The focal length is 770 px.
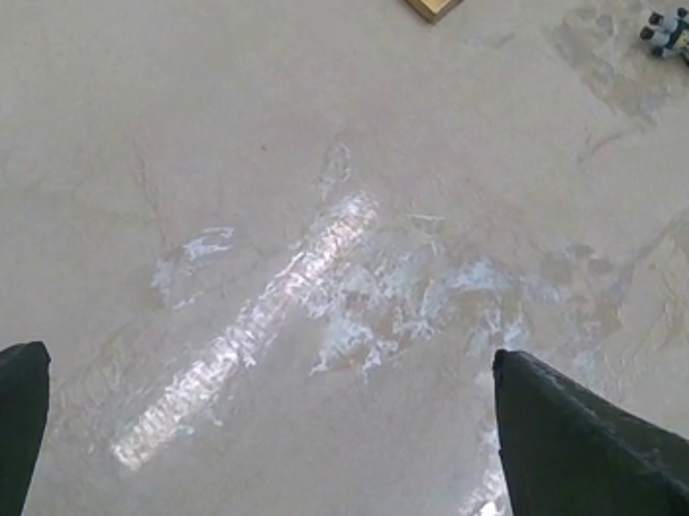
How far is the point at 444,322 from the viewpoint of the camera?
367mm

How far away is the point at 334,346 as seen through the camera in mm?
350

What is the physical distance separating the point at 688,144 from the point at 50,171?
0.34 m

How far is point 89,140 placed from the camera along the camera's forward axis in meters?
0.36

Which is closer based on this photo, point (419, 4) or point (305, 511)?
point (305, 511)

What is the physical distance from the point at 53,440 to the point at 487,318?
0.668ft

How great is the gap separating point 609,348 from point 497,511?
0.10 meters

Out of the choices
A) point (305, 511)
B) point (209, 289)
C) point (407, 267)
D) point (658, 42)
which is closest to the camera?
point (305, 511)

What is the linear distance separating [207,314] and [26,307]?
0.08 meters

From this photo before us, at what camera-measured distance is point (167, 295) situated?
1.116ft

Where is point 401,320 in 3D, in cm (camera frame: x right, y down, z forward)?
(2.6, 2.9, 36.2)

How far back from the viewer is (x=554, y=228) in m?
0.40

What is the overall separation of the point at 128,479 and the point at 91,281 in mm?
87

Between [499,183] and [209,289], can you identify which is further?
[499,183]

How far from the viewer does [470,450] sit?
0.35 m

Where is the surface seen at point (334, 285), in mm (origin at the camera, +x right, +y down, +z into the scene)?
(-5, 13, 360)

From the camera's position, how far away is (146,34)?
1.252 feet

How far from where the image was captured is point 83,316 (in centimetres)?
32.8

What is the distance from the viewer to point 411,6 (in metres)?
0.42

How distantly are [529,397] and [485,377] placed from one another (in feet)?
0.79

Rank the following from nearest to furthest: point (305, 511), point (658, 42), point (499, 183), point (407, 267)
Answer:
1. point (305, 511)
2. point (407, 267)
3. point (499, 183)
4. point (658, 42)

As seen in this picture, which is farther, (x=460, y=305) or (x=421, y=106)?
(x=421, y=106)

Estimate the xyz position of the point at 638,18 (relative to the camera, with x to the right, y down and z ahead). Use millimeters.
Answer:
(176, -144, 462)
